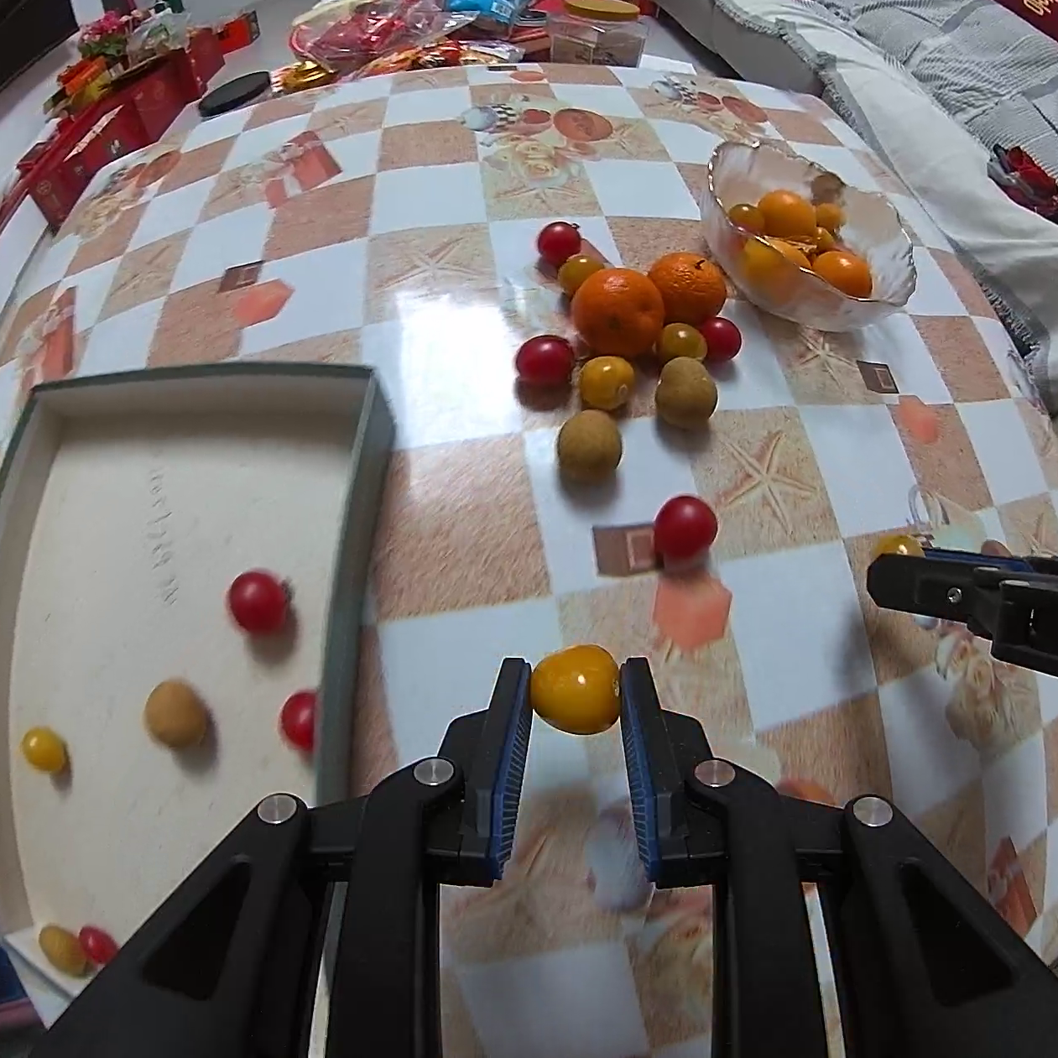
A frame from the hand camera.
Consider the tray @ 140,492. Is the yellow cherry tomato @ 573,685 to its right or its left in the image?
right
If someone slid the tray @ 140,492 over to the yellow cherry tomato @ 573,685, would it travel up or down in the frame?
down
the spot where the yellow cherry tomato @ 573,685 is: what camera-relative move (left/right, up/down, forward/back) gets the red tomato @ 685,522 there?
left 39 mm / down 37 mm / back 71 mm
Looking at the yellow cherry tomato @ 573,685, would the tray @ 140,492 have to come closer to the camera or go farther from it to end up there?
closer
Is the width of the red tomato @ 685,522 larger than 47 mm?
no
